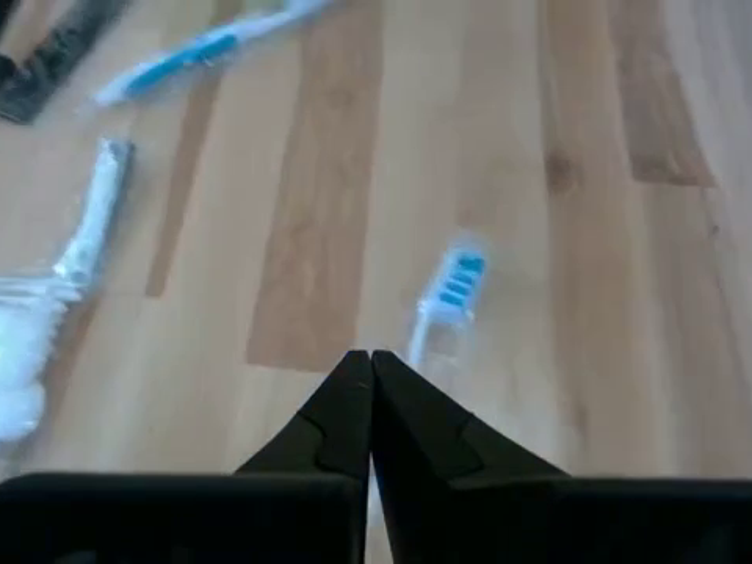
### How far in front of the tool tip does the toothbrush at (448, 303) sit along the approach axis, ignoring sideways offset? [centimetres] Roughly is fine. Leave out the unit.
12

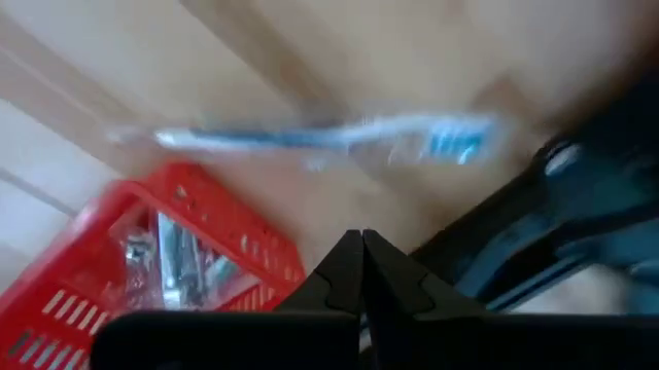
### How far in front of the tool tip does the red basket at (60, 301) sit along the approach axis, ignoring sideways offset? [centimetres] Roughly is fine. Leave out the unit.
6

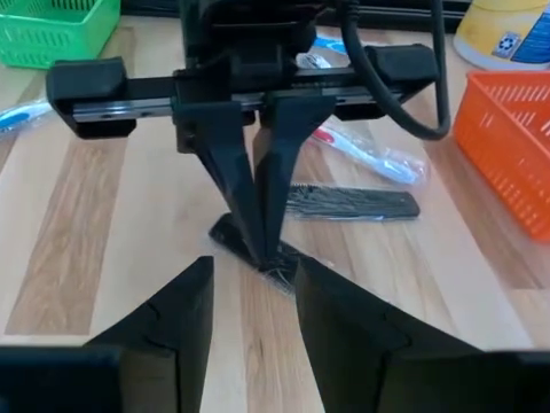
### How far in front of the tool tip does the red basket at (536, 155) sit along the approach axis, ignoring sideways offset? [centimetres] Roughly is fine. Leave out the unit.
16

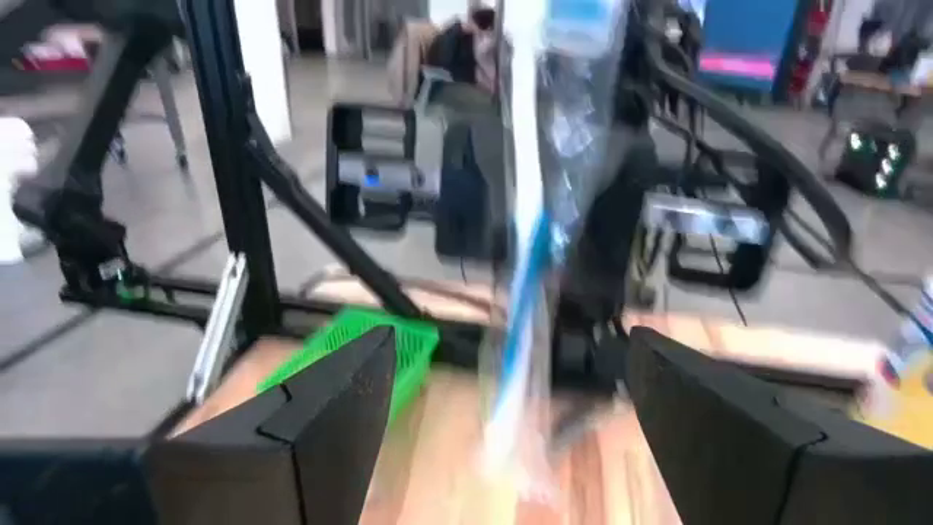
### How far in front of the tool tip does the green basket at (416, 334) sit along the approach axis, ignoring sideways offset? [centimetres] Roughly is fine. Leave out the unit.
34

